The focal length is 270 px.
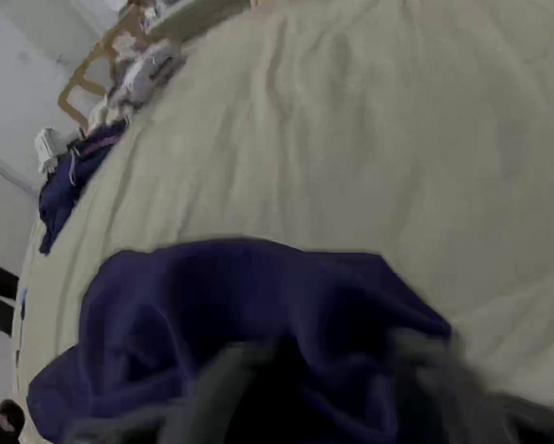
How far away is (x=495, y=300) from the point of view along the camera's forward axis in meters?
0.097

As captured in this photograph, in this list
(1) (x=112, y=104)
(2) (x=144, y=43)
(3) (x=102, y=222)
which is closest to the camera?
(3) (x=102, y=222)

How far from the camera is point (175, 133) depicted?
1.122ft

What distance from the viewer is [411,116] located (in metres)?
0.163

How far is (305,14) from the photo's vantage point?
0.331 metres

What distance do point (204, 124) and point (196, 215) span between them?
5.06 inches

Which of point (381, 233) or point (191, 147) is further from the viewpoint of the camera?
point (191, 147)

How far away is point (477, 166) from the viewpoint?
12.5cm

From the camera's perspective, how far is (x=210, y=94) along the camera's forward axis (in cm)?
34.2

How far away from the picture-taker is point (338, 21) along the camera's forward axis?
10.68 inches

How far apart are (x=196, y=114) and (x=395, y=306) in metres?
0.332

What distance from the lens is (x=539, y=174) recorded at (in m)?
0.101

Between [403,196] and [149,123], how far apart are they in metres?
0.441

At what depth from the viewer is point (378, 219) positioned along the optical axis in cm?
14.8

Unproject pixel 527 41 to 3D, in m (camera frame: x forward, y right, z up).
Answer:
(0.127, 0.206, 0.160)

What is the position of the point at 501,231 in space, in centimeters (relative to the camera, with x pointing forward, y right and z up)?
(10.6, 11.3, -0.6)

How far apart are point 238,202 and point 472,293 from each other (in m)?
0.174

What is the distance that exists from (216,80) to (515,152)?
0.368 metres

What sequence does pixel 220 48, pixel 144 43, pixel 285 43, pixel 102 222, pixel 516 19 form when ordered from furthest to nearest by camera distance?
pixel 144 43 → pixel 220 48 → pixel 102 222 → pixel 285 43 → pixel 516 19

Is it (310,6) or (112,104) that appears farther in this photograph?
(112,104)

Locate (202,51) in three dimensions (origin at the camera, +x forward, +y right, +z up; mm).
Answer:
(484, -170, 342)

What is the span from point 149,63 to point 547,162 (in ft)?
2.173
